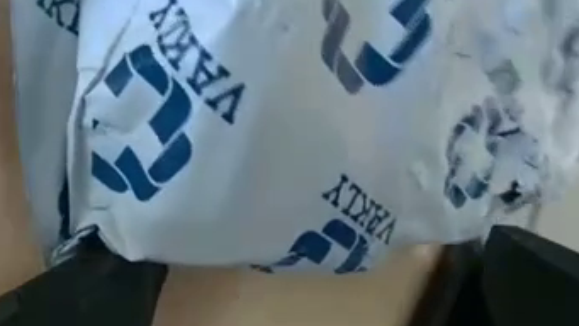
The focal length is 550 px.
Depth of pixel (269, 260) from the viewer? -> 9.1 cm
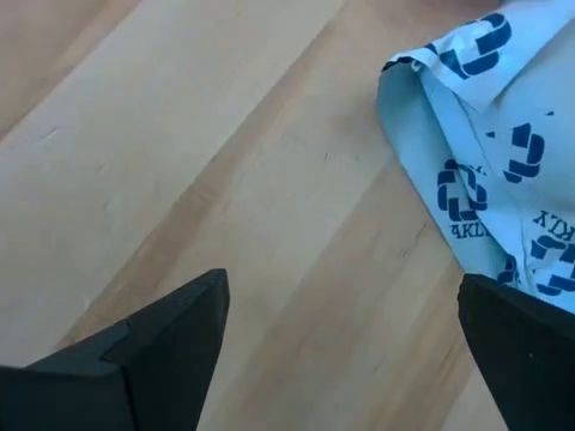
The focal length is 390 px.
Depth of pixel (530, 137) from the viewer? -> 11.3 cm
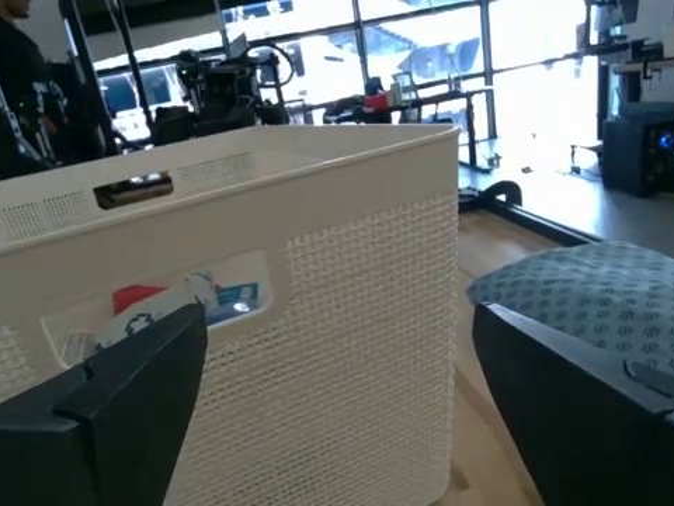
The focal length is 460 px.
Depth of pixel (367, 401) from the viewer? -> 21.7 cm
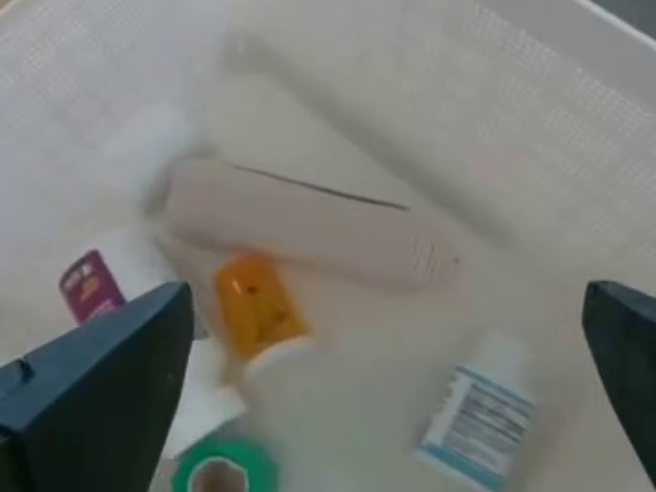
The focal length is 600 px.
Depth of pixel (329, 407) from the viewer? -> 37.9 cm
